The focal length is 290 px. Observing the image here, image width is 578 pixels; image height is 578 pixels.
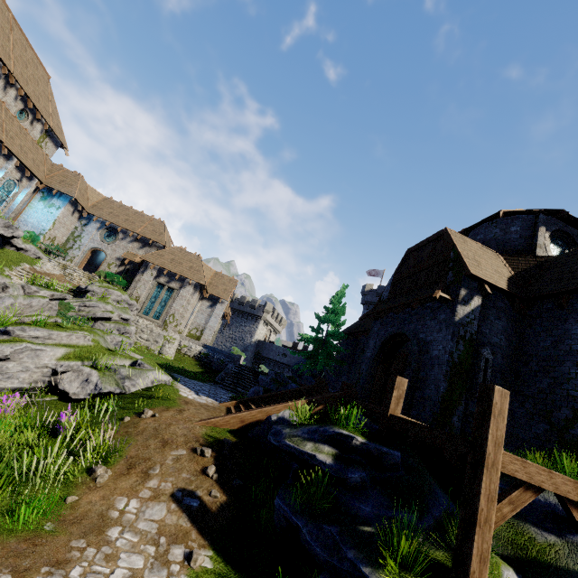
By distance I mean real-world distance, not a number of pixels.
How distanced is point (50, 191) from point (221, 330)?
109 ft

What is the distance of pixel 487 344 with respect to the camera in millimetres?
11023

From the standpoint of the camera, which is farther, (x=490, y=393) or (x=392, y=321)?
(x=392, y=321)

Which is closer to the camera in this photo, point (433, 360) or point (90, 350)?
point (433, 360)

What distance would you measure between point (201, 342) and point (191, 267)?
25.8 ft

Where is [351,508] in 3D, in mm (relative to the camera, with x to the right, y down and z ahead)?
(1279, 4482, 5891)

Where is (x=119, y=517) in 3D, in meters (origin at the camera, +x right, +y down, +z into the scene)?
(-3.37, 4.56, 5.75)

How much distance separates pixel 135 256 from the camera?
104 feet

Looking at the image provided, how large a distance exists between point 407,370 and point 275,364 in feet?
120

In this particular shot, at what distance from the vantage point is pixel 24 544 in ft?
15.1

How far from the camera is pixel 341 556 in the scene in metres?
5.00

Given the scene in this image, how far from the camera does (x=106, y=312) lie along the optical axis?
68.1 ft

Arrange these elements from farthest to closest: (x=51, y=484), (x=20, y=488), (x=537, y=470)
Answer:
(x=51, y=484), (x=20, y=488), (x=537, y=470)

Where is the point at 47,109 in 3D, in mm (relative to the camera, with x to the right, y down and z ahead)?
(-24712, -18338, 29562)

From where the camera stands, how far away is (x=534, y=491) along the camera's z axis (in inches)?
199

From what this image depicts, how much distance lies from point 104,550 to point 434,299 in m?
11.2

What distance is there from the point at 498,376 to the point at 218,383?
679 inches

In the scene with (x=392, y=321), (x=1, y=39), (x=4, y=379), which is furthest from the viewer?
(x=1, y=39)

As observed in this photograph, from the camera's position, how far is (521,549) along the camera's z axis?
19.4 ft

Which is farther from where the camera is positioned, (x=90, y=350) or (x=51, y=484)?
(x=90, y=350)

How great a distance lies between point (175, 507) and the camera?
6379 millimetres

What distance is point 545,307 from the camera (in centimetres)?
1090

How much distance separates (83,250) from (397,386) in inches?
1346
